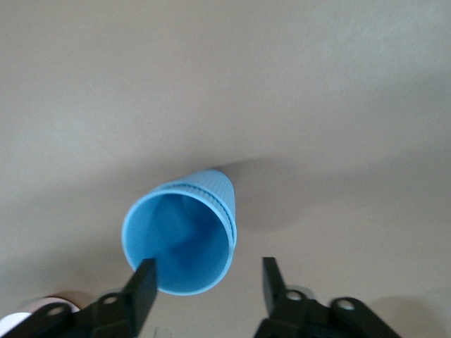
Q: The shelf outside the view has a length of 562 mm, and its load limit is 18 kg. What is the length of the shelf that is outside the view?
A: The length of the shelf is 562 mm.
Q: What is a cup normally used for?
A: Holding drinks
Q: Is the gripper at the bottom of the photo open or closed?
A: It is open.
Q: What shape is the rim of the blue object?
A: The rim of the blue object is round.
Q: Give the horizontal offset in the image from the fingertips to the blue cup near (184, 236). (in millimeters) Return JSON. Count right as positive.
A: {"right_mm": -28}
